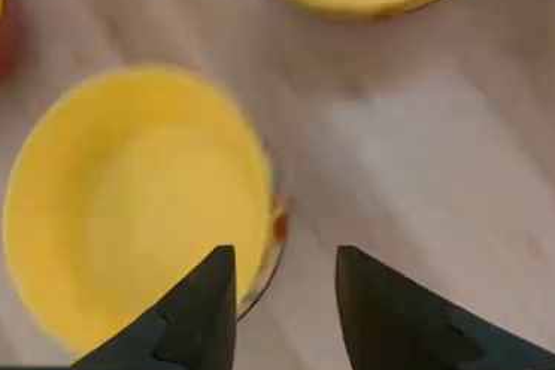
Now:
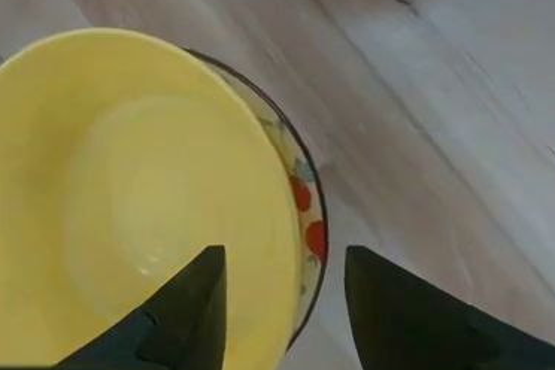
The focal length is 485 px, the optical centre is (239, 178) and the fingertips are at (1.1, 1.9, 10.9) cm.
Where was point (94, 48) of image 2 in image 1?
[151, 82]
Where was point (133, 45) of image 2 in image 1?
[178, 81]
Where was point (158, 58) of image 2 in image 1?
[197, 97]
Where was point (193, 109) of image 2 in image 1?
[205, 137]
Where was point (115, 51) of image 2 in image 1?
[167, 87]
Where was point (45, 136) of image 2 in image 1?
[87, 153]
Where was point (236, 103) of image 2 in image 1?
[247, 137]
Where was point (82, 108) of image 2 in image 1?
[122, 132]
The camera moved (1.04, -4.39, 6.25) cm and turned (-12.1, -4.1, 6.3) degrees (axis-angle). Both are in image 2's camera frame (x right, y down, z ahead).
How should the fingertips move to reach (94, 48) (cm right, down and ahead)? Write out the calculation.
In image 1: (151, 82)
Lens distortion: small
Without the rotation = (151, 82) rotated by (12.1, 4.1, -6.3) degrees = (166, -20)
Parallax in x = 166 − 94 = 72 px
Pixels from centre = 166 − 239 = -73 px
Depth = (focal length × move right − pixels from centre × move ahead) ÷ parallax = (485 × 1.04 − (-73) × 6.25) ÷ 72 = (504.4 − (-456.25)) ÷ 72 = 960.65 ÷ 72 = 13.3 cm
Right of the camera = (x − centre x) × depth ÷ focal length = (94 − 239) × 13.3 ÷ 485 = -4.0 cm
Down from the camera = (y − centre y) × depth ÷ focal length = (48 − 178) × 13.3 ÷ 485 = -3.6 cm
Offset = (right, down, depth) − fingertips = (-4.0, -3.6, 13.3) − (1.1, 1.9, 10.9) = (-5.1, -5.5, 2.4) cm
Is that point where the fingertips would close? no
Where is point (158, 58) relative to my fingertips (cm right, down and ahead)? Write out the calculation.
In image 1: (197, 97)
Lens distortion: small
Without the rotation = (197, 97) rotated by (12.1, 4.1, -6.3) degrees = (215, -9)
Parallax in y = -9 − 58 = -67 px
Pixels from centre = -9 − 178 = -187 px
Depth = (focal length × move down − pixels from centre × move ahead) ÷ parallax = (485 × (-4.39) − (-187) × 6.25) ÷ (-67) = (-2129.15 − (-1168.75)) ÷ (-67) = -960.4 ÷ (-67) = 14.3 cm
Right of the camera = (x − centre x) × depth ÷ focal length = (158 − 239) × 14.3 ÷ 485 = -2.4 cm
Down from the camera = (y − centre y) × depth ÷ focal length = (58 − 178) × 14.3 ÷ 485 = -3.5 cm
Offset = (right, down, depth) − fingertips = (-2.4, -3.5, 14.3) − (1.1, 1.9, 10.9) = (-3.5, -5.4, 3.4) cm
Is that point where the fingertips would close? no
